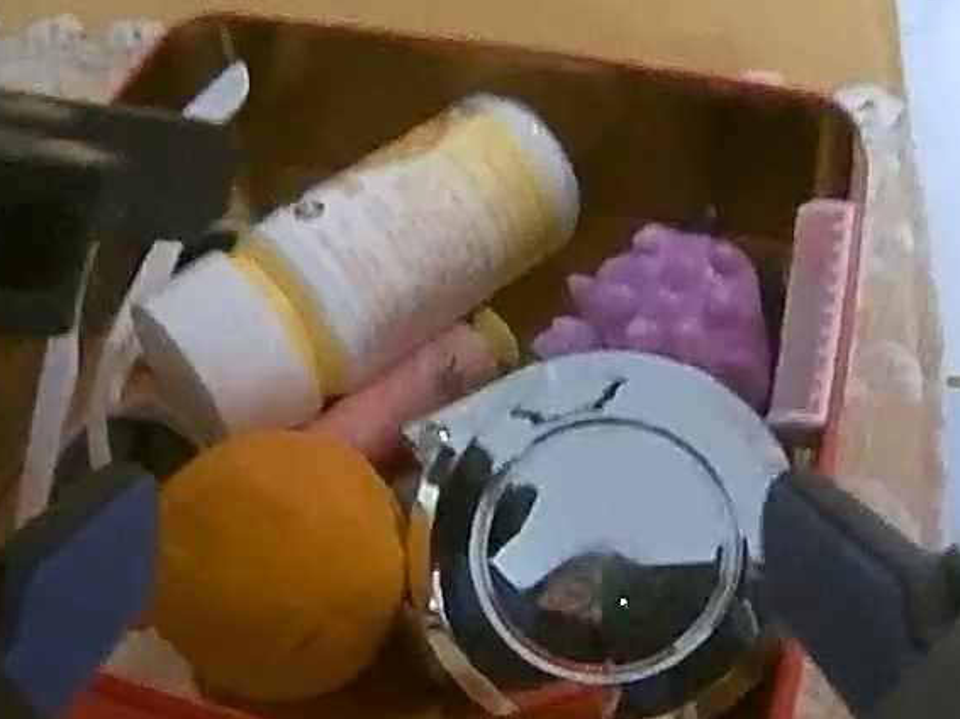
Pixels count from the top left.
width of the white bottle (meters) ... 0.04
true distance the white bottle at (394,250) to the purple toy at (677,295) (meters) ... 0.06
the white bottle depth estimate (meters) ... 0.28
